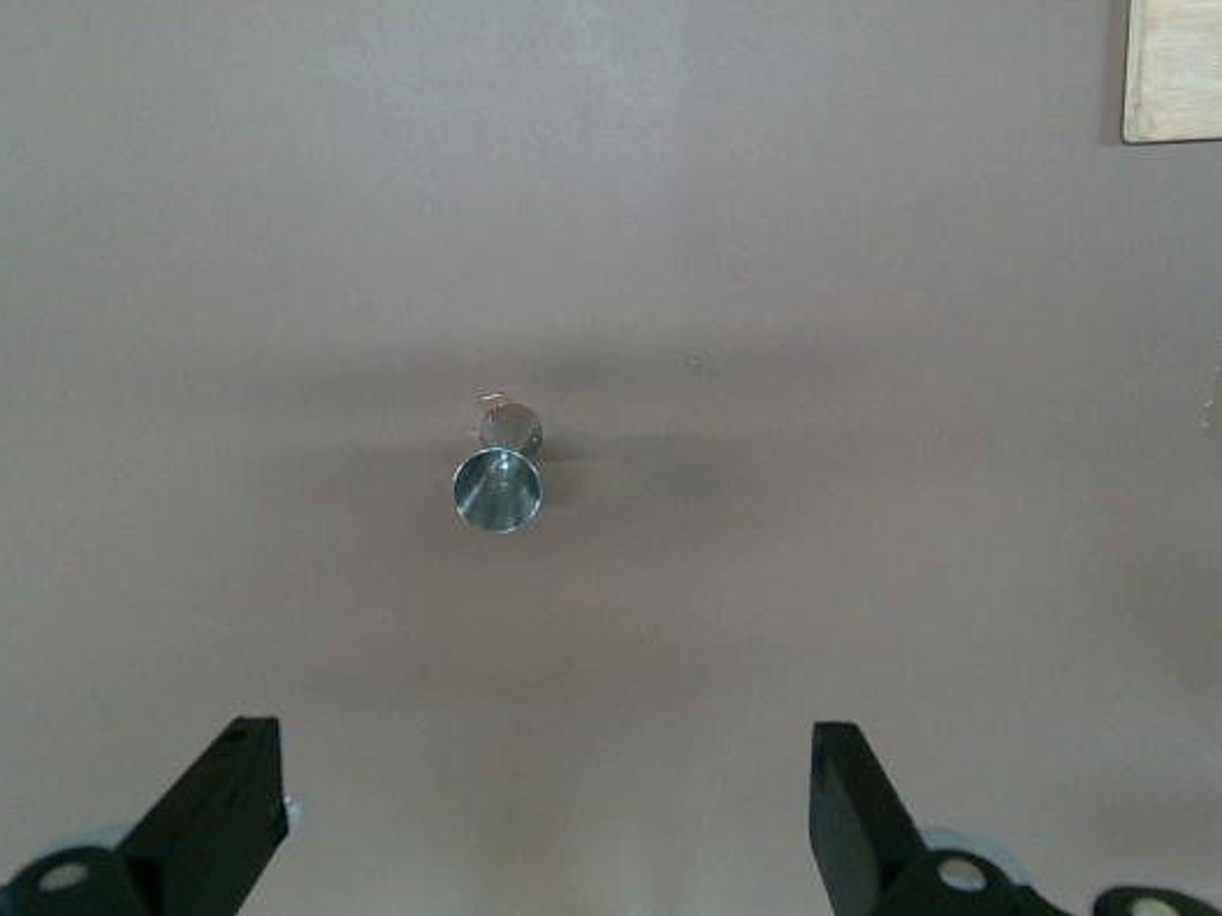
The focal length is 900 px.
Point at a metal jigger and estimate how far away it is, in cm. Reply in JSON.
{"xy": [495, 488], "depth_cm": 49.0}
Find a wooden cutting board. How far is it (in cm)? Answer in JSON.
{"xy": [1195, 84], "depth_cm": 53.9}
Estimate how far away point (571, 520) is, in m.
0.61
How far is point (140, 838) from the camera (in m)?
0.12
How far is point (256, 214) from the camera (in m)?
0.55
